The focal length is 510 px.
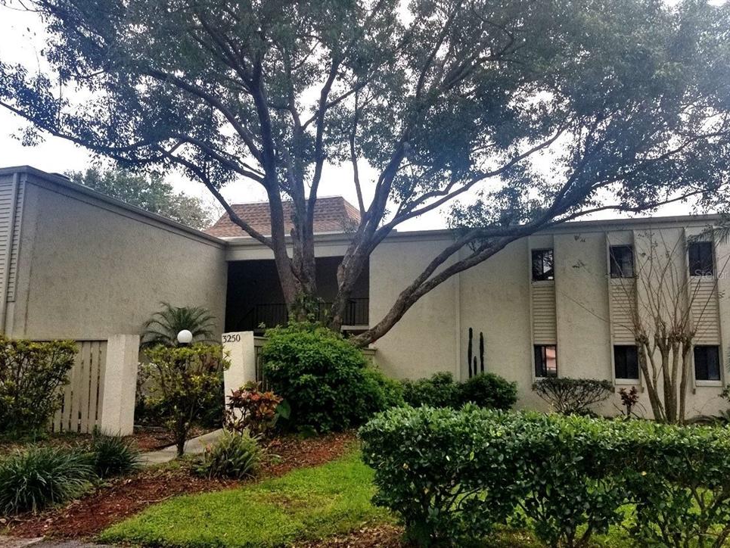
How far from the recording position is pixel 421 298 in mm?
15374

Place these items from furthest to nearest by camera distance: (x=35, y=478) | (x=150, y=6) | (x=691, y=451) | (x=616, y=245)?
(x=616, y=245)
(x=150, y=6)
(x=35, y=478)
(x=691, y=451)

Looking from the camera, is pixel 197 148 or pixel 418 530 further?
pixel 197 148

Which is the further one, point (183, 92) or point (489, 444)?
point (183, 92)

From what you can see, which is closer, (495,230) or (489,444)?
(489,444)

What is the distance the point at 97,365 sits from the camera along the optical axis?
30.8 ft

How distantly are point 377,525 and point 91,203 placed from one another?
32.9 ft

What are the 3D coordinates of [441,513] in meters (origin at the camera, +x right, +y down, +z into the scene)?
(0.59, 1.86, 3.94)

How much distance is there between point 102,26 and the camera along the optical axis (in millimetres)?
8994

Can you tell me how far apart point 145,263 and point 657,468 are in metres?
12.3

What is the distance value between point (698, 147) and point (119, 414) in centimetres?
1286

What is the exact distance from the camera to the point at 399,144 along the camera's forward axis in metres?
12.1

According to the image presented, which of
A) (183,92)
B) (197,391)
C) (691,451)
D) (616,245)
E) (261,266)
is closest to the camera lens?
(691,451)

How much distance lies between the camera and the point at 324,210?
748 inches

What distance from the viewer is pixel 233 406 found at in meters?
7.43

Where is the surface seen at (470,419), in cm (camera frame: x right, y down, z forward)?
(88, 121, 419)

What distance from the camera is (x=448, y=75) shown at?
12.1 metres

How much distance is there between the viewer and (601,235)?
14090 millimetres

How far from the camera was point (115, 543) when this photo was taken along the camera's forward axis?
14.4 ft

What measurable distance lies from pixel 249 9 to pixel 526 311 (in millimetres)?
10443

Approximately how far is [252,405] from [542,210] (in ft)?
28.6

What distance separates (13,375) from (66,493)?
3.95 metres

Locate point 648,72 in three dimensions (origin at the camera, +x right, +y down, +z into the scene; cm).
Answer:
(542, -385, 966)
